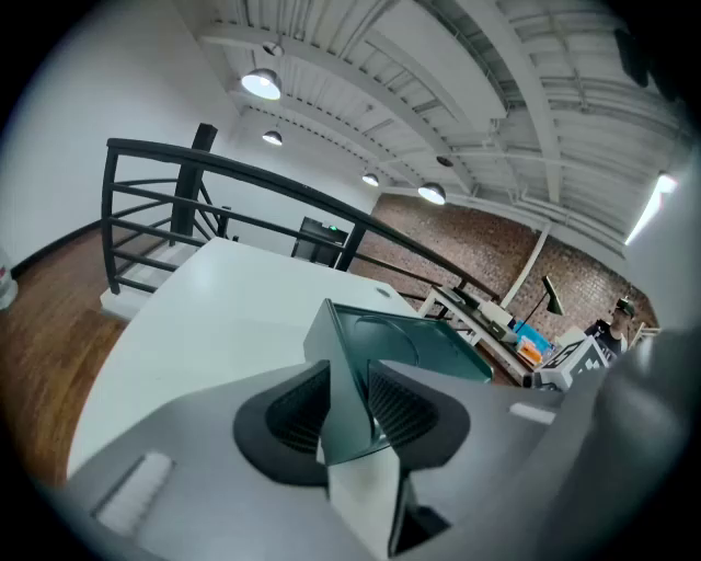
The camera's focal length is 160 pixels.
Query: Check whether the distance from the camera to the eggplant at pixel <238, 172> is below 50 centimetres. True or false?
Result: This image doesn't seem to have an eggplant in it.
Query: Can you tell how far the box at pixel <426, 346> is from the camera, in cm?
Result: The camera is separated from the box at pixel <426, 346> by 20.0 centimetres.
